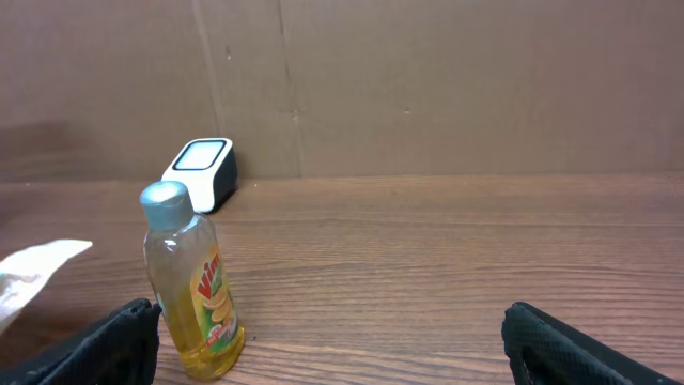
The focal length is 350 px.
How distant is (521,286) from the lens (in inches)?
13.93

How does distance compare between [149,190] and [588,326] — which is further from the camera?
[588,326]

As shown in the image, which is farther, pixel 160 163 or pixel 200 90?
pixel 160 163

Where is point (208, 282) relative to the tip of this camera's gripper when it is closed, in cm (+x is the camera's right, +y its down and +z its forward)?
(-9.7, 3.4, 16.4)

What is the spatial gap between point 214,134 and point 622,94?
676mm

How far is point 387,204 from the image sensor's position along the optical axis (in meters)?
0.53

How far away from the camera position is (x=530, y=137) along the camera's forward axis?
0.57 metres

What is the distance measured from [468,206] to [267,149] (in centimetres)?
36.4

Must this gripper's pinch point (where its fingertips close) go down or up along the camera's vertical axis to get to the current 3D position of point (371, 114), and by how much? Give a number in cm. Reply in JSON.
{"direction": "up", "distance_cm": 16.4}

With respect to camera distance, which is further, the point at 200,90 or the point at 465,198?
the point at 200,90

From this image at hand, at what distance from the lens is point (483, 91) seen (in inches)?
21.54

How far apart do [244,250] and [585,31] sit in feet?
1.87

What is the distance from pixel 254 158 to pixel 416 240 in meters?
0.36

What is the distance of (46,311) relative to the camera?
374 millimetres

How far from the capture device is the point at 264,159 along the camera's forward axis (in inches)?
25.72

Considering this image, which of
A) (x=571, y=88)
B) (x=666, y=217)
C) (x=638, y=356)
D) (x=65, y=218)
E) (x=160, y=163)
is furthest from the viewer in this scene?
(x=160, y=163)

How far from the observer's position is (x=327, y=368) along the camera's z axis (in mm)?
287

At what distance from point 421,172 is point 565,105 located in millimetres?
245

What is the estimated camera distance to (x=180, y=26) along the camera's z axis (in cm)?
57.3

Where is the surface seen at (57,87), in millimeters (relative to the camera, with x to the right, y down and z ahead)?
(-540, -199, 658)

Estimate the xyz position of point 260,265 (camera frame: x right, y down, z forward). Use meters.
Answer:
(-0.095, 0.090, 0.419)

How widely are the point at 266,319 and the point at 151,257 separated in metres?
0.14

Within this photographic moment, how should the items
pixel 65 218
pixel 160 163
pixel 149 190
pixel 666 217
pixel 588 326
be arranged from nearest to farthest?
pixel 149 190, pixel 588 326, pixel 666 217, pixel 65 218, pixel 160 163

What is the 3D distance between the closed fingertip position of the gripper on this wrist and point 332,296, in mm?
277

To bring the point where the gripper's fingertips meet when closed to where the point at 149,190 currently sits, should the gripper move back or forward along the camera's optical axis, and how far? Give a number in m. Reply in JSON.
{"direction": "forward", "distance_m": 0.140}

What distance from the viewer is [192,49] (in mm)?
586

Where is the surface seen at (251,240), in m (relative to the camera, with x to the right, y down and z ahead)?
(-0.119, 0.067, 0.472)
